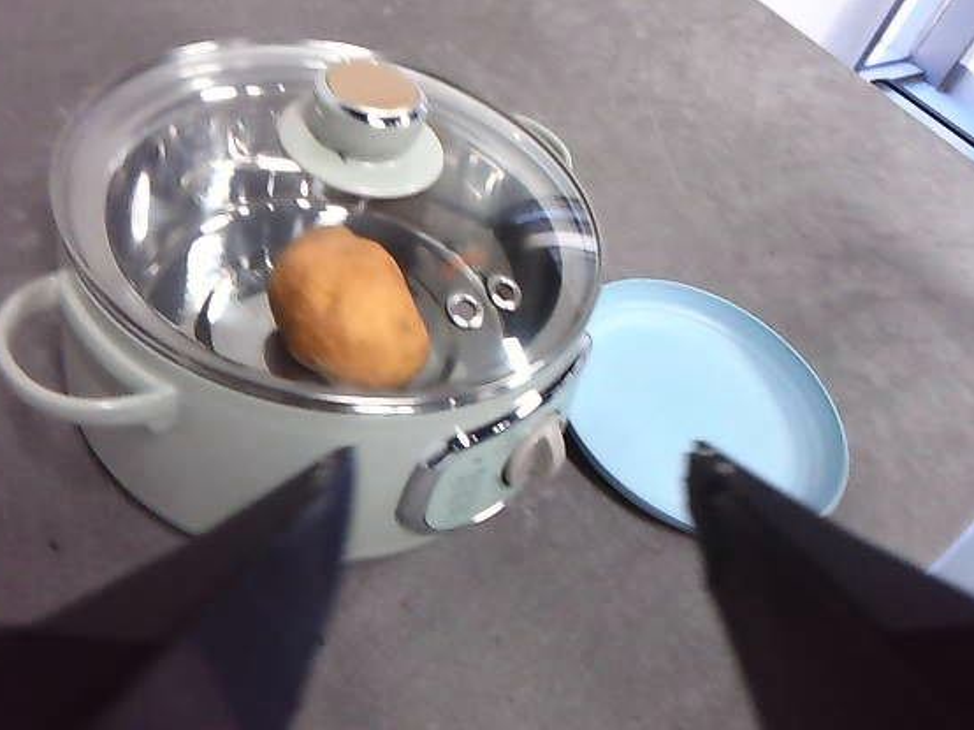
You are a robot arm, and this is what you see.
the orange-brown potato near (350,305) camera range: 36.7 cm.
lateral correction for the orange-brown potato near (350,305): Left.
